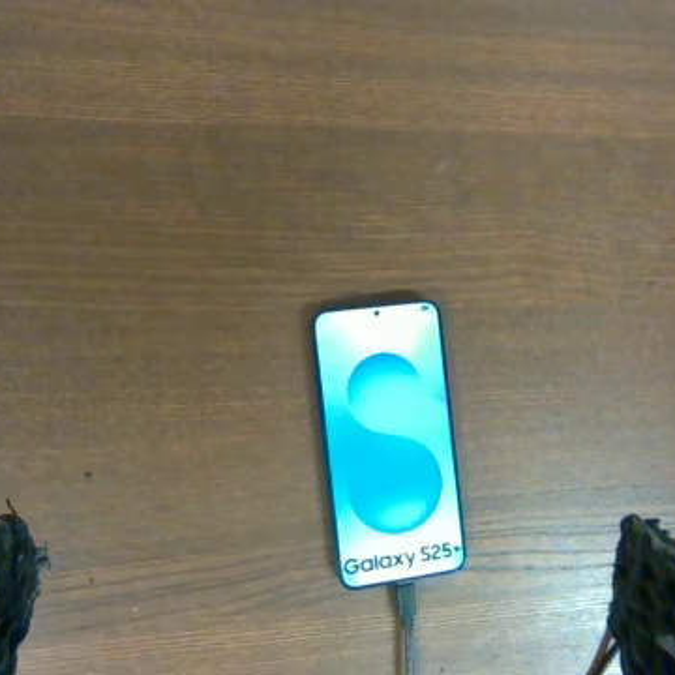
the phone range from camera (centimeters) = 34.7
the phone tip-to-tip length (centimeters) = 15.6
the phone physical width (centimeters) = 7.3
